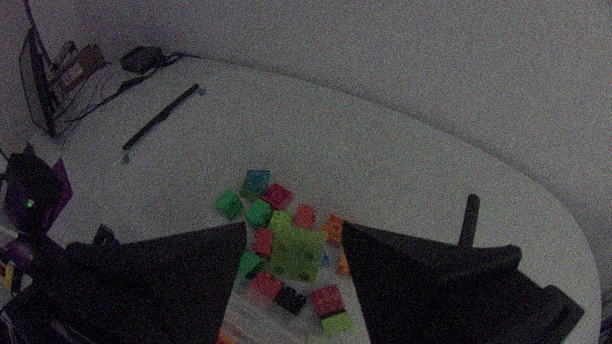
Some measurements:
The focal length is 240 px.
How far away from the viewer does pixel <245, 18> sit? roughly 481 mm
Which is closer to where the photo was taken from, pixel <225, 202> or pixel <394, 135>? pixel <394, 135>
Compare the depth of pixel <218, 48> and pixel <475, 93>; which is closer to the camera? pixel <475, 93>
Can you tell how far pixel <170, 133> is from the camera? roughly 211 mm
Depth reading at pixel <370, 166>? roughly 220 mm
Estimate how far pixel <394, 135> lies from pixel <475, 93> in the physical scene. roughly 310 mm
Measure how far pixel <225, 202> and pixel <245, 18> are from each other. roughly 459 mm
